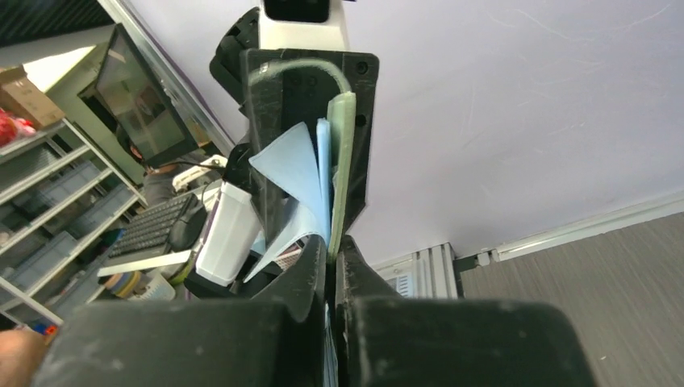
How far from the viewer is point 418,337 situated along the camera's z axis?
3.2 cm

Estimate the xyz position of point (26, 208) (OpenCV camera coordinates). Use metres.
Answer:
(-2.842, 0.097, 3.147)

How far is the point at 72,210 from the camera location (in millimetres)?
3411

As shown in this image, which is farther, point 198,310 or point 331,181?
point 331,181

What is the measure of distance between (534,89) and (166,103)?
0.597 meters

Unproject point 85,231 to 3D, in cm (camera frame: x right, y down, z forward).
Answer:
(-249.2, 33.6, 341.8)

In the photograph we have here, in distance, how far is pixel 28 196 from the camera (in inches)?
126.04

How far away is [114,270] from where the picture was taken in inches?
29.99

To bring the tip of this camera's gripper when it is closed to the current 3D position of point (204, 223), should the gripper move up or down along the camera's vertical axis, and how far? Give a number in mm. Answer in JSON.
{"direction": "down", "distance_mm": 30}

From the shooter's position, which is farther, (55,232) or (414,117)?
(55,232)

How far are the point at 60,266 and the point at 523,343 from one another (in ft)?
12.672

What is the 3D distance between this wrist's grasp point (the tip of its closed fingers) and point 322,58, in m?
0.116

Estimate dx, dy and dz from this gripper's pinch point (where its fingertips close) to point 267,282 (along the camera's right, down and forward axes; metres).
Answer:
(-0.097, 0.103, 0.349)

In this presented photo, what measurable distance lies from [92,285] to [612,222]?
383.9 centimetres

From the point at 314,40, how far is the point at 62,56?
16.372 feet

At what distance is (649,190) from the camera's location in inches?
25.41

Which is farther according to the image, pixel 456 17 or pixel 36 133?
pixel 36 133

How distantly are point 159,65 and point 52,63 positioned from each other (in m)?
4.325

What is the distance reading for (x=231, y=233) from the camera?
16.05 inches

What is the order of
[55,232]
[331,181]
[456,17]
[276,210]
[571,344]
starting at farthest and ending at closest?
[55,232], [456,17], [276,210], [331,181], [571,344]

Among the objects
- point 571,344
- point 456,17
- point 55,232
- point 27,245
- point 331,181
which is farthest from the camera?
point 55,232

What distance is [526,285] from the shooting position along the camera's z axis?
0.607 metres

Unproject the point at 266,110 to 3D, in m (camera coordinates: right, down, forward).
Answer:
(-0.041, -0.050, 0.199)

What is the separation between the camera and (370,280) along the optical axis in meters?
0.091

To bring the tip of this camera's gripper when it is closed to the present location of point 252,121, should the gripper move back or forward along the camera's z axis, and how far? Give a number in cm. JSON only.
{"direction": "forward", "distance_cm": 5.1}

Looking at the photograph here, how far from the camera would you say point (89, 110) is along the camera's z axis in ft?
12.704

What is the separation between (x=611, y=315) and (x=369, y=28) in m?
0.567
